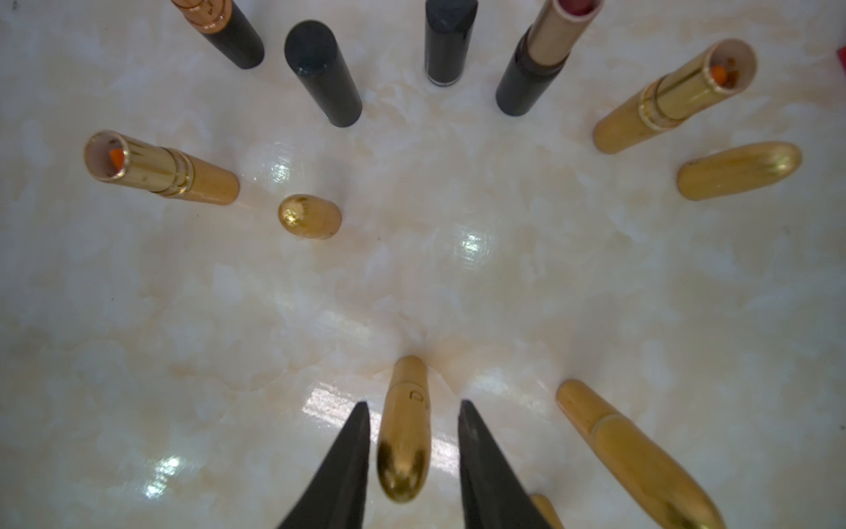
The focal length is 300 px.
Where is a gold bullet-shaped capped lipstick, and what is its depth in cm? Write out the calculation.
Location: (403, 440)
Endpoints: (380, 427), (431, 430)
Size in pixels = sqrt((431 - 380)**2 + (430 - 427)**2) = 51 px
Physical size ~ 1.7 cm
Depth = focal length * physical size / size in pixels = 300 * 1.7 / 51 = 10.0 cm
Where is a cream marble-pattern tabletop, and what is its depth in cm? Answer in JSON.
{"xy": [412, 274], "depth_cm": 15.3}
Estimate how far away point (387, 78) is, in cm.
15.2
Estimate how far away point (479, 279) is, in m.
0.152
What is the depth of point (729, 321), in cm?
14.9
